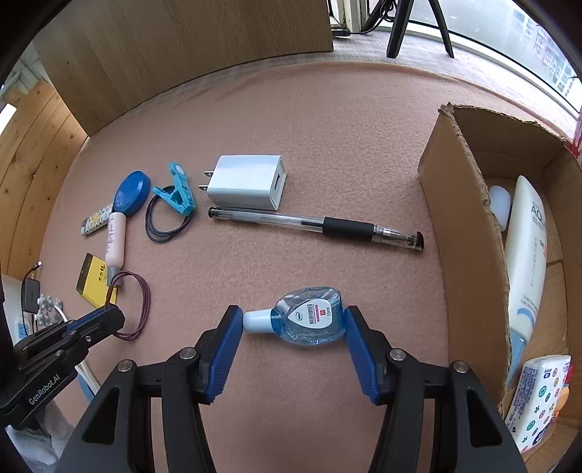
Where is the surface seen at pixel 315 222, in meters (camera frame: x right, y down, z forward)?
(0.013, -0.017, 0.127)

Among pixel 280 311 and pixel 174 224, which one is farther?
pixel 174 224

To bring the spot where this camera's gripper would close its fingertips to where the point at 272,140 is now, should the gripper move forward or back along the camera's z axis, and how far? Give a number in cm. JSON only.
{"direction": "forward", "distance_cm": 3.1}

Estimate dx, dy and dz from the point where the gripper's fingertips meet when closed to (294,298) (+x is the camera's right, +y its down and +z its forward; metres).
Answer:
(0.000, -0.013, -0.019)

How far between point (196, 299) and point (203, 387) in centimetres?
8.2

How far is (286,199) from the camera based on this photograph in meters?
0.143

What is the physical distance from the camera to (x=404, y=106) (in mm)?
150

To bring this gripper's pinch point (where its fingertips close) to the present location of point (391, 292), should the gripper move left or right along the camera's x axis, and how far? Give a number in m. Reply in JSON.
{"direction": "right", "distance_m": 0.055}

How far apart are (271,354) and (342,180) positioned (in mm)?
116

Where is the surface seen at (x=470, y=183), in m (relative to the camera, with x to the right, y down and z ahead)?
(0.073, -0.028, 0.068)

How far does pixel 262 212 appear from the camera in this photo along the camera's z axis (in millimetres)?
136

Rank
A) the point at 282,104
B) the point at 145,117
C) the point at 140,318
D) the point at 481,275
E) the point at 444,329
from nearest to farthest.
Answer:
1. the point at 481,275
2. the point at 444,329
3. the point at 140,318
4. the point at 282,104
5. the point at 145,117

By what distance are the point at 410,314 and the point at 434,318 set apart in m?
0.016

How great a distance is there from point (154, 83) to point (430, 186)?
397 millimetres

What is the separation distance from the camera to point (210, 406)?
0.114m

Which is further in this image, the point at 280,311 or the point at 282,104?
the point at 282,104

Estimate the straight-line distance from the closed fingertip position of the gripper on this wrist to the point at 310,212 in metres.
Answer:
0.063

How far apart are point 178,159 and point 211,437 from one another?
0.231m

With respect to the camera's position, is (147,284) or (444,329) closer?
(444,329)

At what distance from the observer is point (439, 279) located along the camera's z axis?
0.111 metres

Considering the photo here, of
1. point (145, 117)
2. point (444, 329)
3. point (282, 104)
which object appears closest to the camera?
point (444, 329)

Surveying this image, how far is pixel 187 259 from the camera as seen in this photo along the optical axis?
0.477 feet

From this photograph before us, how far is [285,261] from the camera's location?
0.132 m

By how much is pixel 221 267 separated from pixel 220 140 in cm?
11.5

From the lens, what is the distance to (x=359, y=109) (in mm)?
156

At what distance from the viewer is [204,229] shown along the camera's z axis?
0.149 metres

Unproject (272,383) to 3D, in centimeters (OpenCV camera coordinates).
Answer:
(-1.1, 7.5, 11.3)
